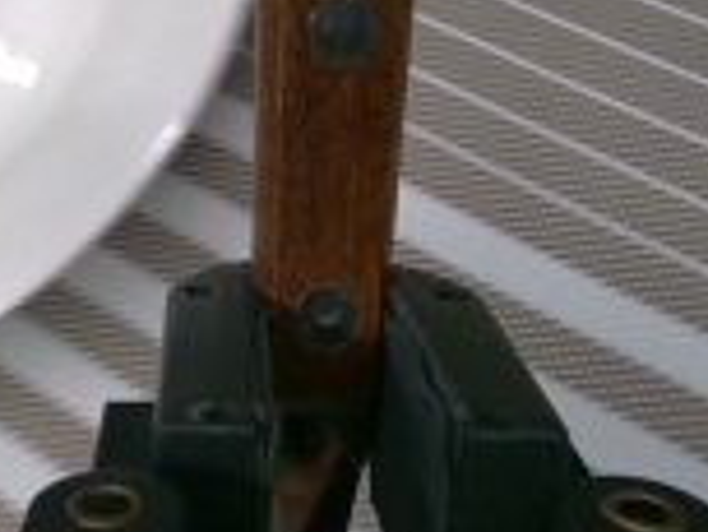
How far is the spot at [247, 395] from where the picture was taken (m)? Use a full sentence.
The depth of the spot at [247, 395] is 0.076 meters.

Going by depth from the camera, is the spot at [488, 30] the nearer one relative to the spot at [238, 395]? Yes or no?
no

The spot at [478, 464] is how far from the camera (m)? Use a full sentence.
The z-distance from the camera to the spot at [478, 464] is 0.073 meters.

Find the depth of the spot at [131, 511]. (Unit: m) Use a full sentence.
The depth of the spot at [131, 511] is 0.068 meters.

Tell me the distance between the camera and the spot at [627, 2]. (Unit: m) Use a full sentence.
The range from the camera to the spot at [627, 2] is 0.233 meters.

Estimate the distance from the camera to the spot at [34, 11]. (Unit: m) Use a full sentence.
The distance from the camera to the spot at [34, 11] is 0.234 meters.

